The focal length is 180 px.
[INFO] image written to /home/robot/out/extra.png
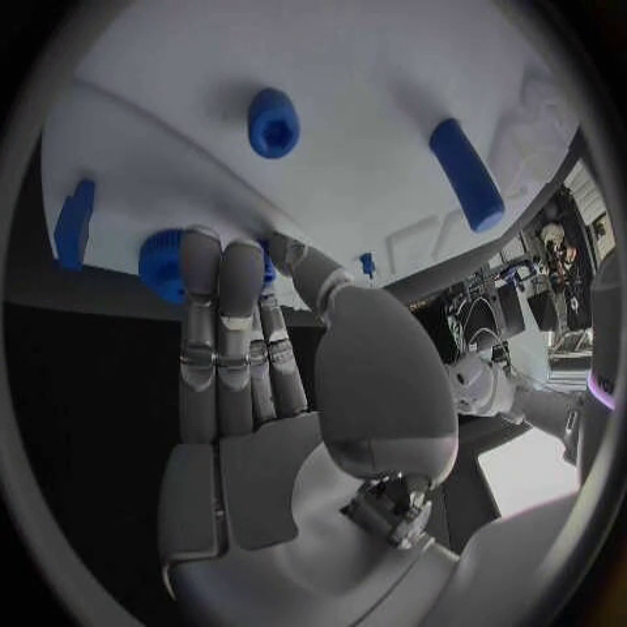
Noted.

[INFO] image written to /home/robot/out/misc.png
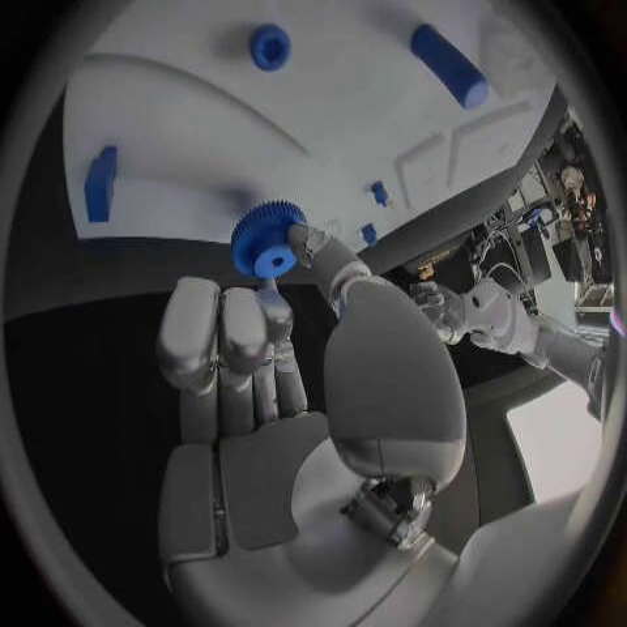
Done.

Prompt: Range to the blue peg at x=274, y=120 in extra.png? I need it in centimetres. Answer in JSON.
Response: {"result_cm": 3.1}

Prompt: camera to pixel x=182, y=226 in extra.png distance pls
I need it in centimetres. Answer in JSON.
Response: {"result_cm": 8.2}

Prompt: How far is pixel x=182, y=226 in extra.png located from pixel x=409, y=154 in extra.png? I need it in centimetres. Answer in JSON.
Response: {"result_cm": 12.3}

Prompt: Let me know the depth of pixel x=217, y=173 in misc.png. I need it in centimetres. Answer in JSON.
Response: {"result_cm": 9.2}

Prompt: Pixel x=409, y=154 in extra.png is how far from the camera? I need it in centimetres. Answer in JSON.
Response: {"result_cm": 6.2}

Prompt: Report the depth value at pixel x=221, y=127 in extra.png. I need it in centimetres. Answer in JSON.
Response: {"result_cm": 4.1}

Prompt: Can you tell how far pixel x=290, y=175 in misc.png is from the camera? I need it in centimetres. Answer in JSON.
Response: {"result_cm": 11.9}

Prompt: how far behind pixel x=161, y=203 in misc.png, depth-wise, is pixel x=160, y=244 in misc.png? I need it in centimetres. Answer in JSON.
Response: {"result_cm": 4.2}

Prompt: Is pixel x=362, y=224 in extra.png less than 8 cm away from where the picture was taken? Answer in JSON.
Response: {"result": false}

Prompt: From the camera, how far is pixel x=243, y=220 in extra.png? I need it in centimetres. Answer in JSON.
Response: {"result_cm": 9.4}

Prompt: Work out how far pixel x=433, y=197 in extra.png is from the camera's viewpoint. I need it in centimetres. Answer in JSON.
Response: {"result_cm": 9.6}

